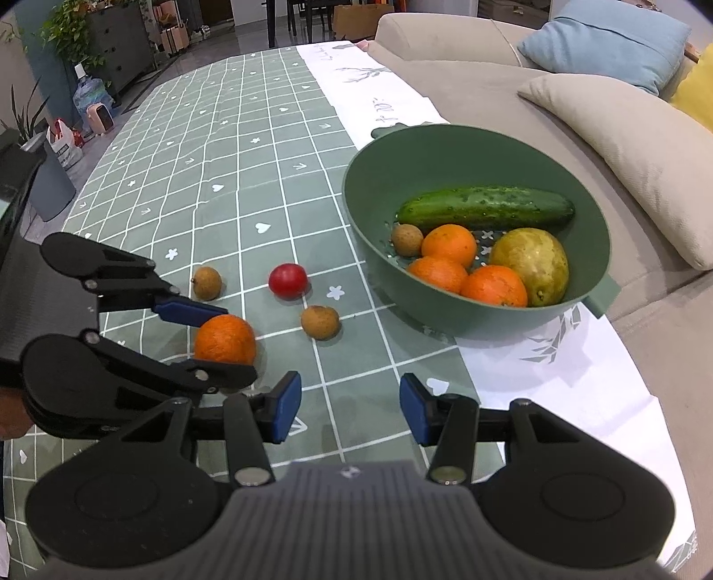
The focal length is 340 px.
**Using the wrist camera's axes, express the position of the red cherry tomato at column 288, row 279 relative to the green bowl at column 409, row 162 as left/right, up/down and forward/back distances. (in centimeters) Count right and down and forward as positive. Answer in JSON.**
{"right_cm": -9.7, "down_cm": 10.4, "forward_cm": -2.3}

**relative to the red cherry tomato at column 288, row 279, is the cucumber left or right in the picture? Answer in JSON.**
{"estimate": "right"}

**Is the red cherry tomato at column 288, row 279 narrow enough to go between the gripper's fingers at their full opening of 1.3 centimetres? Answer in JSON.**
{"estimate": false}

